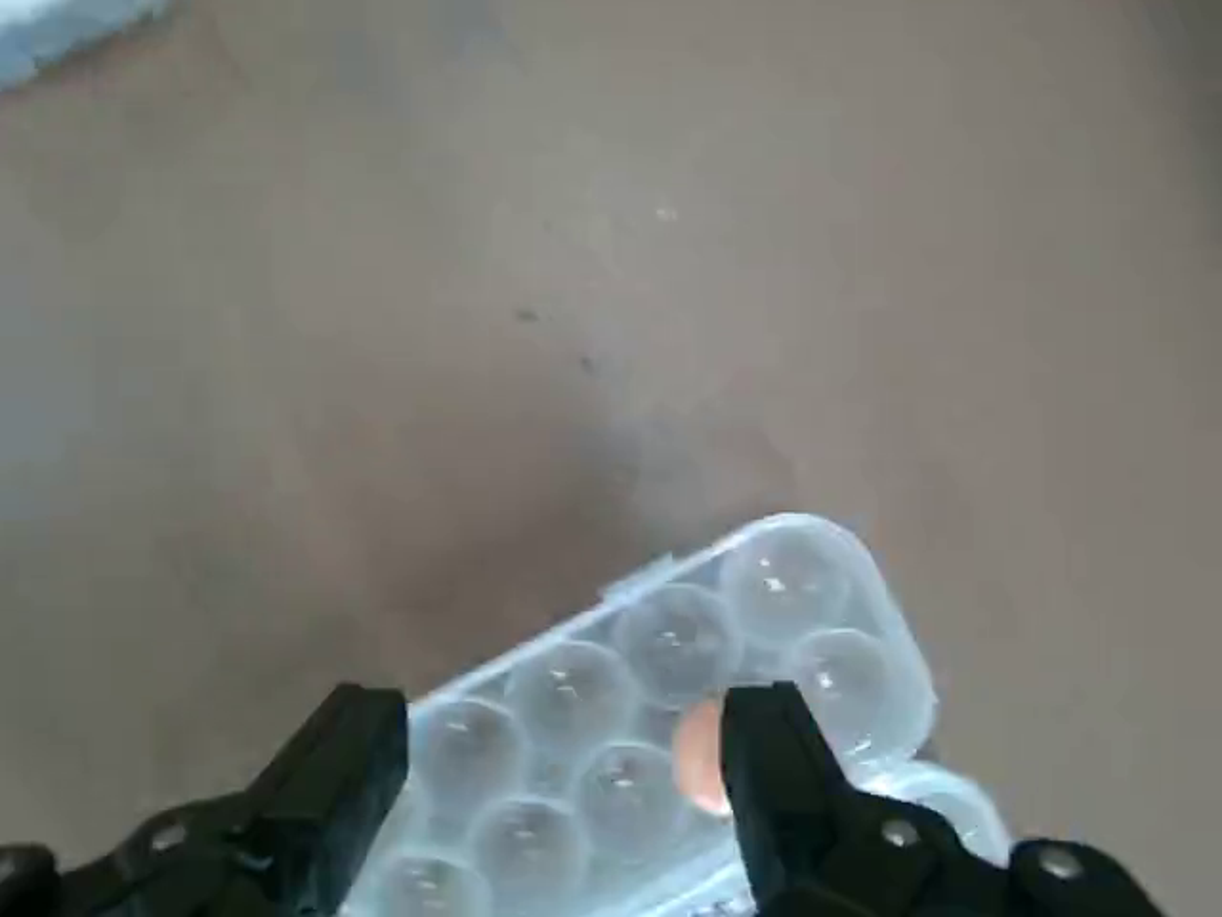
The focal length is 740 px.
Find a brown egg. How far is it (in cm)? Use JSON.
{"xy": [697, 736], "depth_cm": 28.0}
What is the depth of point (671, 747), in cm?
29.4
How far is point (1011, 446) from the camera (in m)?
0.312
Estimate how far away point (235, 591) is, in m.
0.314
